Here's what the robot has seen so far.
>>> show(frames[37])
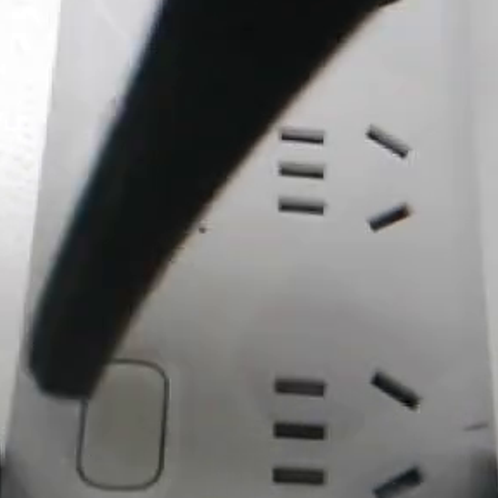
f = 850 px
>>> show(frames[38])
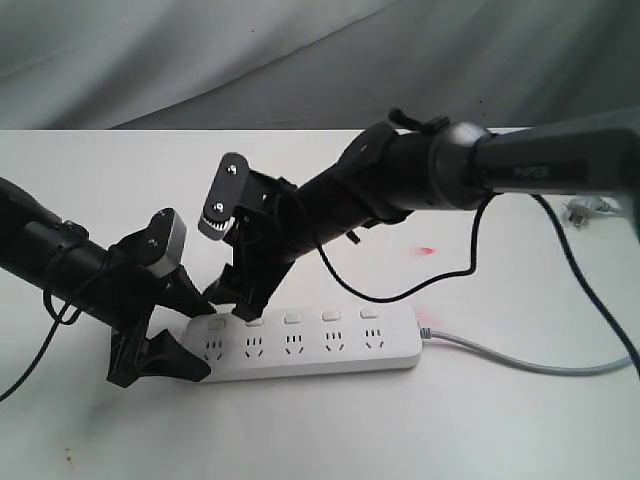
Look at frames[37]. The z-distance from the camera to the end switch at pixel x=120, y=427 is 0.114 meters.
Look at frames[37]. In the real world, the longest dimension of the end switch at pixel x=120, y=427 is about 0.017 meters.
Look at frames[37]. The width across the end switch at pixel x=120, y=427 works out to 0.011 meters.
